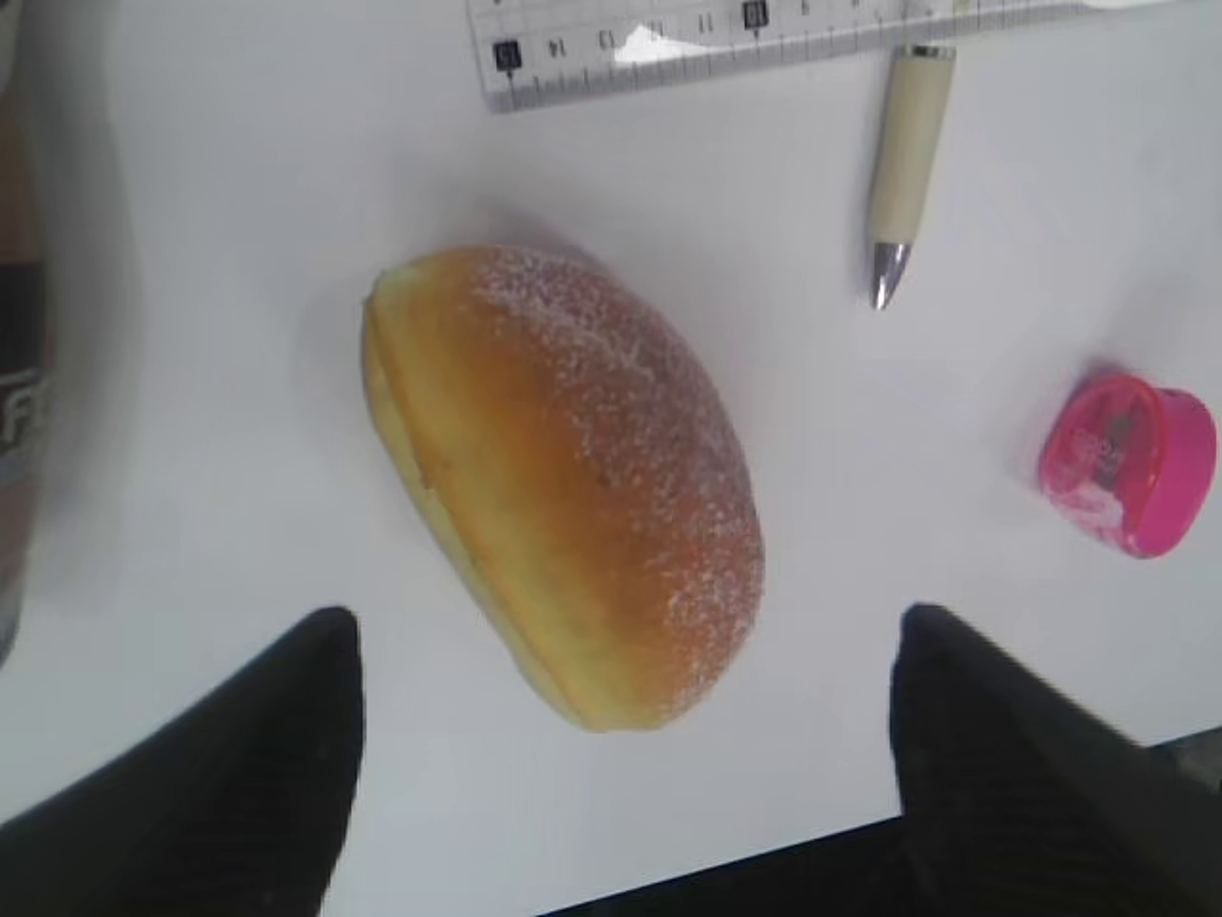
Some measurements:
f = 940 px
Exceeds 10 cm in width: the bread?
No
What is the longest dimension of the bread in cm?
9.9 cm.
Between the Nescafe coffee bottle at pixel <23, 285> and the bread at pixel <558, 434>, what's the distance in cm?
I get 9.4 cm.
